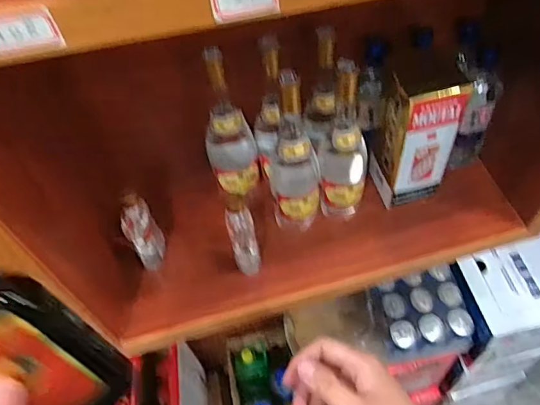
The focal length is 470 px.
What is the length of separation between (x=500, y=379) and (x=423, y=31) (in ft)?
3.623

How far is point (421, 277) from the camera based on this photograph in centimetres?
107.2

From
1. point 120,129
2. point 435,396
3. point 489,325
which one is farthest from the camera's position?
point 435,396

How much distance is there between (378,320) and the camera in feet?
3.402

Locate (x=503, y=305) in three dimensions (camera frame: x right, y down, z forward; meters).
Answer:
(0.513, 0.224, 0.991)

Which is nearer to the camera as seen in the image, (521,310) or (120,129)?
(120,129)

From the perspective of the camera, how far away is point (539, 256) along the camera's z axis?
102.5 centimetres

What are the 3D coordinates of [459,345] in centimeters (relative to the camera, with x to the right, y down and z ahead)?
(41.6, 31.1, 100.5)

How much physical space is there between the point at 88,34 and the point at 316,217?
516mm

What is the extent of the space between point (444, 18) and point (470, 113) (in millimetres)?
147

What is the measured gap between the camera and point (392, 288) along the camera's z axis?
1.065 m

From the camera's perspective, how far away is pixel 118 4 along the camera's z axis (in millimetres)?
282

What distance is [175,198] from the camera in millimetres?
778

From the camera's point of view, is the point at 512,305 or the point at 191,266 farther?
the point at 512,305

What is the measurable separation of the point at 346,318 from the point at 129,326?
620 millimetres

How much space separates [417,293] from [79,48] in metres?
0.933

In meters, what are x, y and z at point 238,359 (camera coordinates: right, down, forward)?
(-0.082, 0.435, 1.353)

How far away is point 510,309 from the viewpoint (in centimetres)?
99.6

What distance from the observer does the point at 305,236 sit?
0.756 meters

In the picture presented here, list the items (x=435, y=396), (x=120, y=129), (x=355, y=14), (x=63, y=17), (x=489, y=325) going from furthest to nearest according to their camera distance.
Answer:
(x=435, y=396)
(x=489, y=325)
(x=120, y=129)
(x=355, y=14)
(x=63, y=17)

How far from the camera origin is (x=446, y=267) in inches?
41.94
